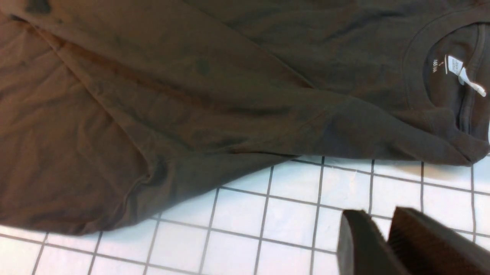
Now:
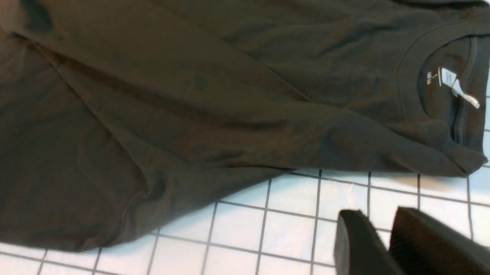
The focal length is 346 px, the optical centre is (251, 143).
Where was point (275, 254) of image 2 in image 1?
[277, 240]
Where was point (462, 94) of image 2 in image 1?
[468, 82]
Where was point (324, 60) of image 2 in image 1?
[328, 46]
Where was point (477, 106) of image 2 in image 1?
[483, 94]
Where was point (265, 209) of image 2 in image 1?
[266, 195]
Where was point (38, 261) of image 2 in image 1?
[39, 243]
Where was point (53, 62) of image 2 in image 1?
[54, 45]
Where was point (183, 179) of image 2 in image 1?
[185, 164]
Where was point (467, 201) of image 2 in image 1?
[470, 190]
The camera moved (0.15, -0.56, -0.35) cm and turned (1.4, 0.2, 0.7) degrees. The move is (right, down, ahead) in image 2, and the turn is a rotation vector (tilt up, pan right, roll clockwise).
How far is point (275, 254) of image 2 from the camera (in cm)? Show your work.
In image 1: (277, 240)
Lens distortion: small
With the camera's turn undone = (277, 240) rotated by (-1.4, -0.2, -0.7) degrees = (277, 249)
Parallax in y = 249 − 254 = -5 px, too small to triangulate
Estimated depth ≈ 31.5 cm
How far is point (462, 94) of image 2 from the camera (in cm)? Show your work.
In image 1: (468, 82)
Lens distortion: small
With the camera's turn undone = (468, 82) rotated by (-1.4, -0.2, -0.7) degrees = (465, 88)
Parallax in y = 88 − 94 = -6 px, too small to triangulate
Estimated depth ≈ 36.5 cm
